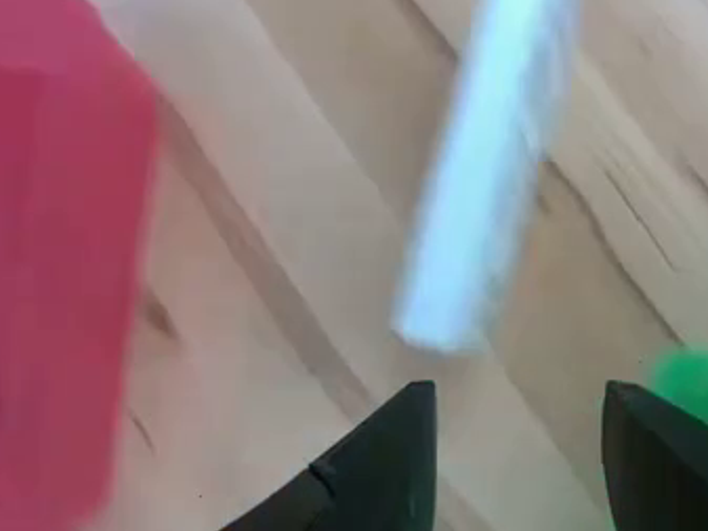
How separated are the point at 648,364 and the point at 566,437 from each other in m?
0.038

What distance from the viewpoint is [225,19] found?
270mm

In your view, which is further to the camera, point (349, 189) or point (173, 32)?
point (173, 32)

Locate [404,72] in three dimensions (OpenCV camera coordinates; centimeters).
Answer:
(1.9, -6.9, 25.1)

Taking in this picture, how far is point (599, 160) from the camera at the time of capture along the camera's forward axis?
231 mm

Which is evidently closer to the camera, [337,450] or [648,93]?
[337,450]

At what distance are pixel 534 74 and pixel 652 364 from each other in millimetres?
108

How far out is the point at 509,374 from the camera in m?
0.230

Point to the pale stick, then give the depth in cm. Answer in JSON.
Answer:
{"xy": [482, 137], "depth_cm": 15.7}

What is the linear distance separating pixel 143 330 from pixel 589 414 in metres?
0.162

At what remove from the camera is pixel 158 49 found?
274 millimetres

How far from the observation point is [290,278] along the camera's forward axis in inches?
9.93

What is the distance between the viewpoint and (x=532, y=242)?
0.233m

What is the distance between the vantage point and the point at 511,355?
0.231 m

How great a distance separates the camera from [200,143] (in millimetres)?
266

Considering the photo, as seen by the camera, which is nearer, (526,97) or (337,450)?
(337,450)

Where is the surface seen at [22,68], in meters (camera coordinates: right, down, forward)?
(-0.123, -0.074, 0.284)

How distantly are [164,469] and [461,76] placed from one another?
176 millimetres
